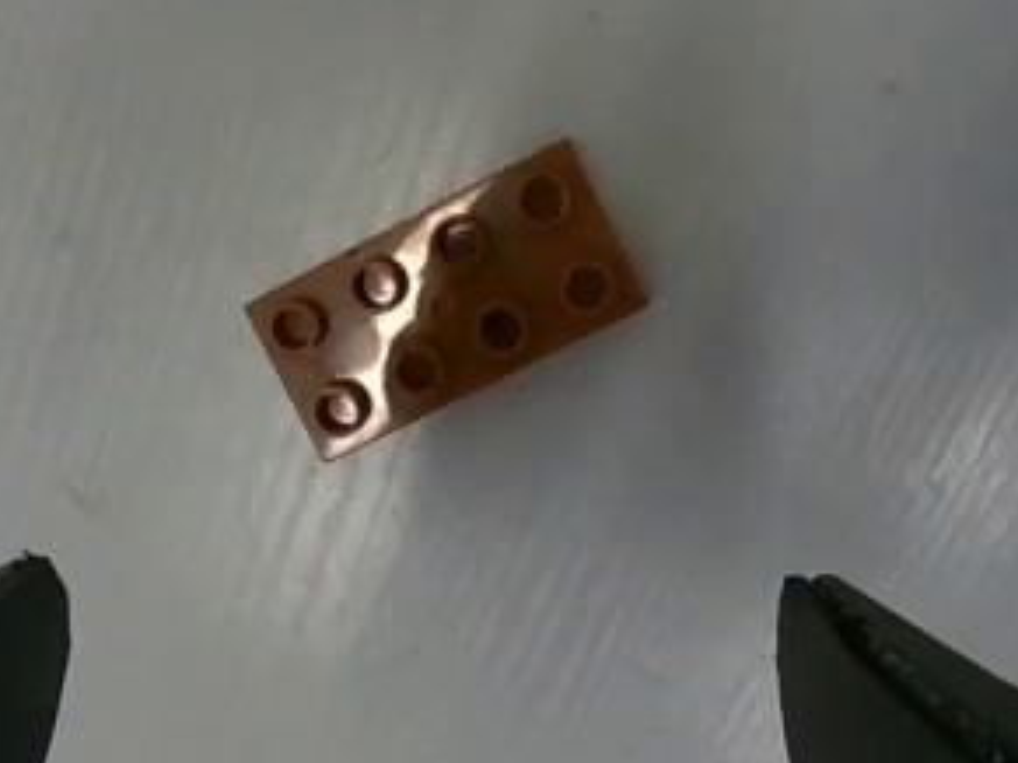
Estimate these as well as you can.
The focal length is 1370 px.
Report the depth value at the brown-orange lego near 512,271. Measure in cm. 23.2 centimeters
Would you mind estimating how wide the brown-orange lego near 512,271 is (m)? 0.031 meters
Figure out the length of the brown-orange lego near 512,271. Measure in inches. 2.5 inches
